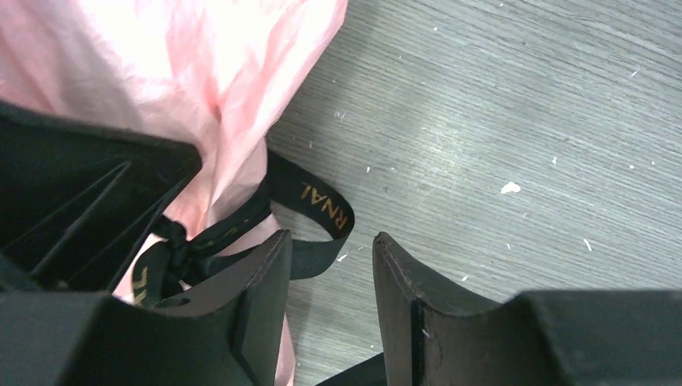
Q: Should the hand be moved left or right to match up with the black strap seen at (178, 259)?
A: Left.
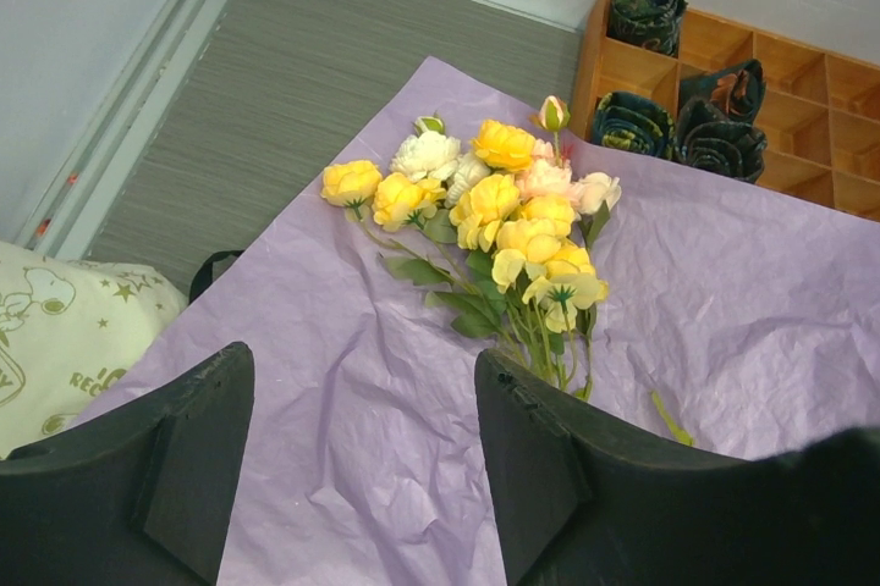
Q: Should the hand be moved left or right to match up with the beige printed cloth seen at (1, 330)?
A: Left.
